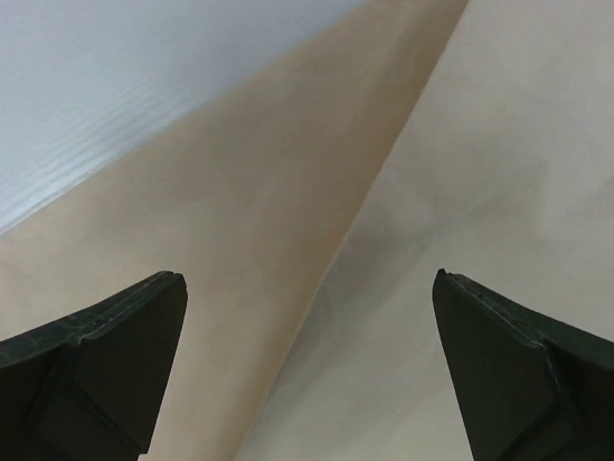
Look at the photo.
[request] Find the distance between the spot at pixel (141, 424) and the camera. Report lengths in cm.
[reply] 11.4cm
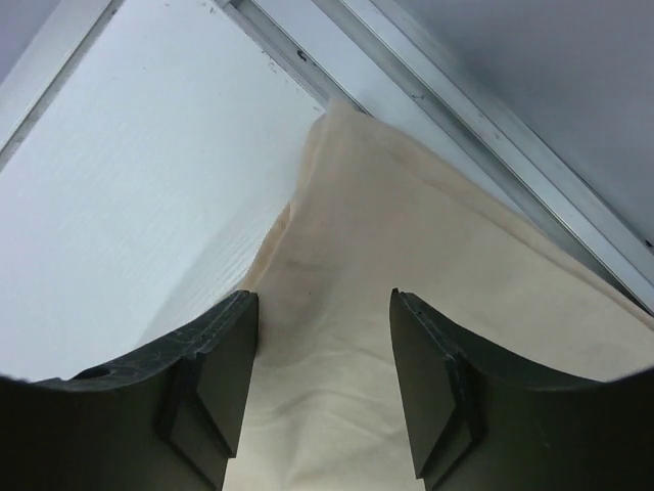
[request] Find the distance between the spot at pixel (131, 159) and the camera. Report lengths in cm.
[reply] 20.1cm
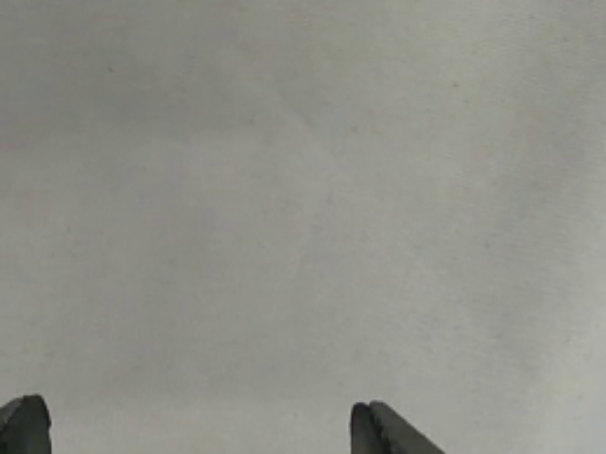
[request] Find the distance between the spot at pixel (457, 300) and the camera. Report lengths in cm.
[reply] 24.1cm
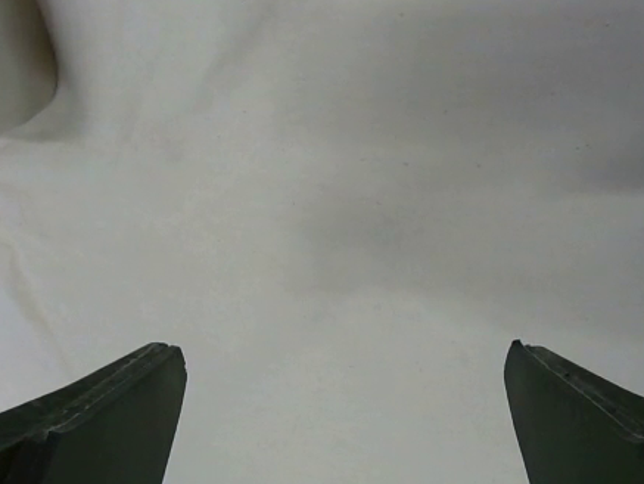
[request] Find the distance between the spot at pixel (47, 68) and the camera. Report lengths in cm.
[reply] 20.7cm
